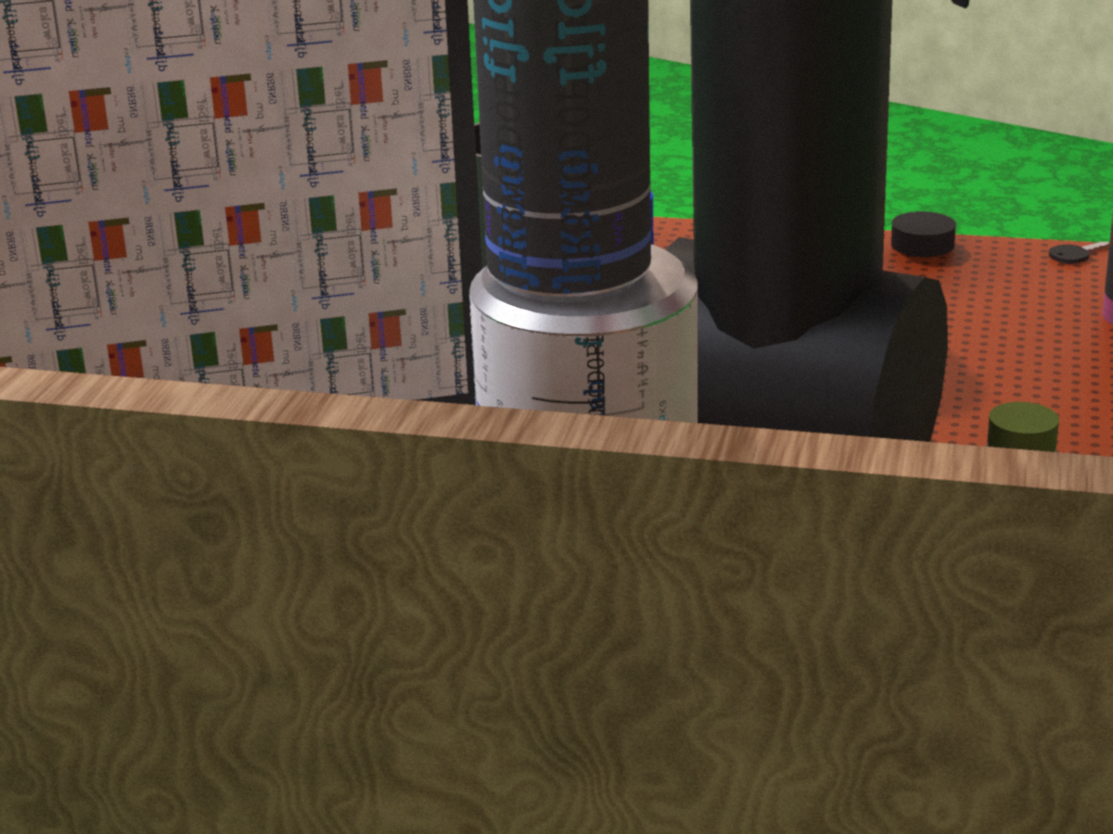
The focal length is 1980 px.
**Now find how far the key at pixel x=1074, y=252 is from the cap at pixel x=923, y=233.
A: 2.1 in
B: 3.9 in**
B

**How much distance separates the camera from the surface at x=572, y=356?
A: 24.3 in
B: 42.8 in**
A

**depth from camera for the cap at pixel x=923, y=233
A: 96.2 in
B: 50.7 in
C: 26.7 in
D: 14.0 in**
B

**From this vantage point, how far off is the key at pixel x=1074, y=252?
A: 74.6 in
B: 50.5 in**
B

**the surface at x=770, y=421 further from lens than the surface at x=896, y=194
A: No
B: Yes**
A

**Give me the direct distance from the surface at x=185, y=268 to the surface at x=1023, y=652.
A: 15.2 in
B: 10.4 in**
A

